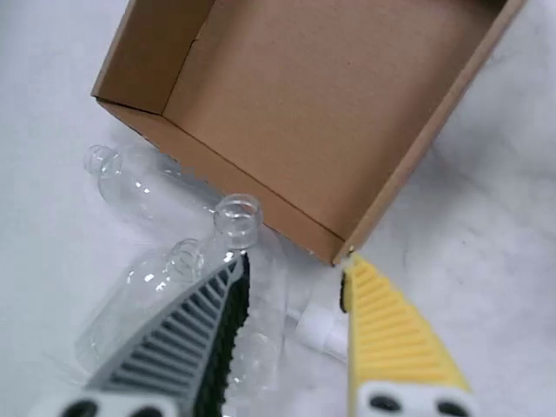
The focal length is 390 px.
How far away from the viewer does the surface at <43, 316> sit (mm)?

approx. 289 mm

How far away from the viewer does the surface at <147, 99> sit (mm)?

approx. 225 mm

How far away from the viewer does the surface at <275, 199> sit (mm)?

approx. 215 mm

